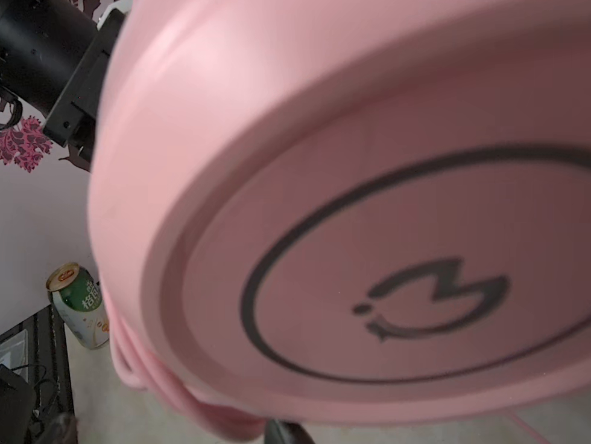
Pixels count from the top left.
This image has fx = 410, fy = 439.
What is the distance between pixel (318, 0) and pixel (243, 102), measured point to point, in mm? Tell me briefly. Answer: Straight-line distance, pixel (318, 0) to pixel (243, 102): 11 millimetres.
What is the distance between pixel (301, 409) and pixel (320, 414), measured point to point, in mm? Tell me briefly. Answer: Straight-line distance, pixel (301, 409) to pixel (320, 414): 4 millimetres.
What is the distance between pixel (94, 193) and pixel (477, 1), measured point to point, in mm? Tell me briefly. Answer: Straight-line distance, pixel (94, 193) to pixel (477, 1): 47 millimetres.
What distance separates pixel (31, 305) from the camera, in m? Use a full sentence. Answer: From where the picture was taken, pixel (31, 305) is about 0.637 metres away.
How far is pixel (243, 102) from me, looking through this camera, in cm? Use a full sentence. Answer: Looking through the camera, pixel (243, 102) is about 4.1 centimetres away.
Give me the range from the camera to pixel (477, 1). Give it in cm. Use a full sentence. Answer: The distance from the camera to pixel (477, 1) is 4.1 centimetres.
